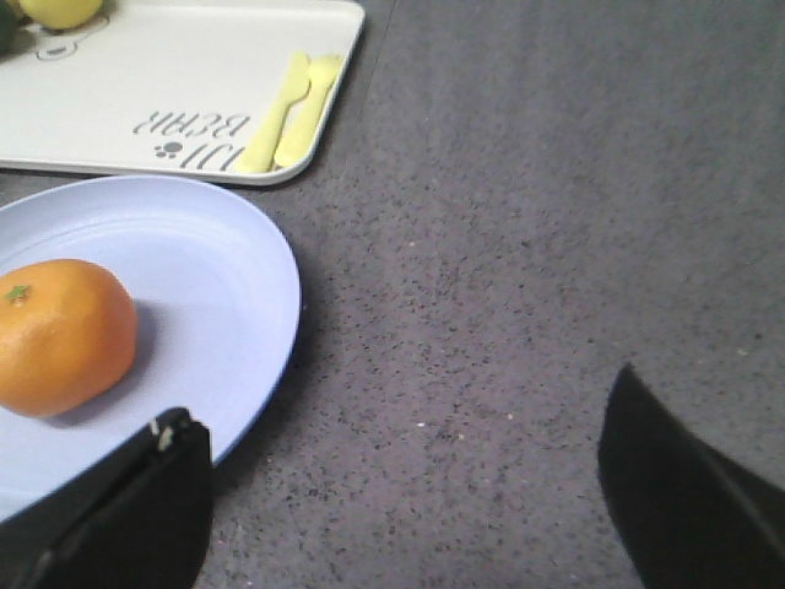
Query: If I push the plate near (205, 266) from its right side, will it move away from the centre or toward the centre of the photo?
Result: away from the centre
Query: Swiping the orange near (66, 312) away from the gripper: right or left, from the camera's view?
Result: left
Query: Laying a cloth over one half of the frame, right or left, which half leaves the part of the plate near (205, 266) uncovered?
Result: right
